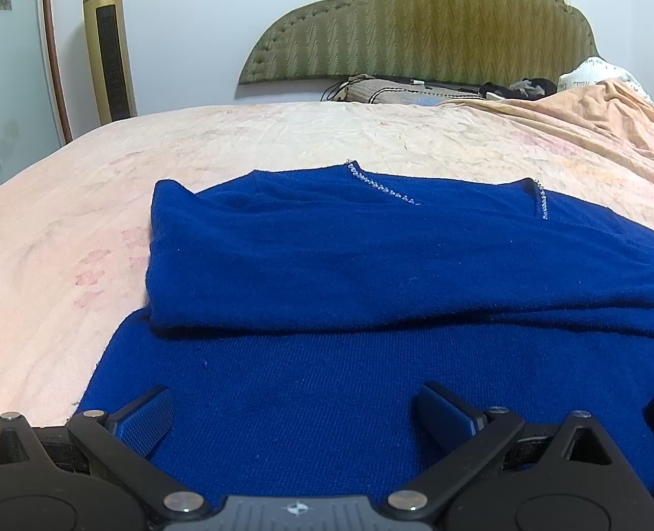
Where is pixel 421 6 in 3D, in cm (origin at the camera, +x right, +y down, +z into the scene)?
(38.8, -102.5, 122.0)

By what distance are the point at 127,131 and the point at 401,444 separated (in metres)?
0.571

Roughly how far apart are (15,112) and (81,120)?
0.310 meters

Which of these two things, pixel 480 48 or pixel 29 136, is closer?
pixel 29 136

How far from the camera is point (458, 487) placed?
0.206 feet

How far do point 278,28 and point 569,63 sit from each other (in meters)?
1.465

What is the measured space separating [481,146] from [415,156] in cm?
11.0

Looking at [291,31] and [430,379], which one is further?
[291,31]

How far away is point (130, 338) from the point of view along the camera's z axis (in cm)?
17.1

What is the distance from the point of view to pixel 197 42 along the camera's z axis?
114.2 centimetres

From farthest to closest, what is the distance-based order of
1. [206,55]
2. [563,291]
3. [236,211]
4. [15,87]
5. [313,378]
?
[206,55] → [15,87] → [236,211] → [563,291] → [313,378]

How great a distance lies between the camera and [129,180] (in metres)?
0.347

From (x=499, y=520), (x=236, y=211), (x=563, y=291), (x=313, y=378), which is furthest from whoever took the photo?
(x=236, y=211)

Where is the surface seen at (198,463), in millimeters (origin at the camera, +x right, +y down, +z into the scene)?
(-47, 73, 122)

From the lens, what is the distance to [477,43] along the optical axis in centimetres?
134.2

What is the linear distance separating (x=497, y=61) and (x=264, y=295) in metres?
1.725

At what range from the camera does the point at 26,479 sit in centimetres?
4.8

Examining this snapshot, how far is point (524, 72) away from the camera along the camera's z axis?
145.3 cm

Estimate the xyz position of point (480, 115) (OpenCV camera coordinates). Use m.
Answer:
(0.270, -0.265, 0.596)

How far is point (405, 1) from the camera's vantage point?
120.1 cm

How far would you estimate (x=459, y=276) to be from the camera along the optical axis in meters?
0.211

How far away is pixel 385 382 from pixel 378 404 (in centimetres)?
1.3
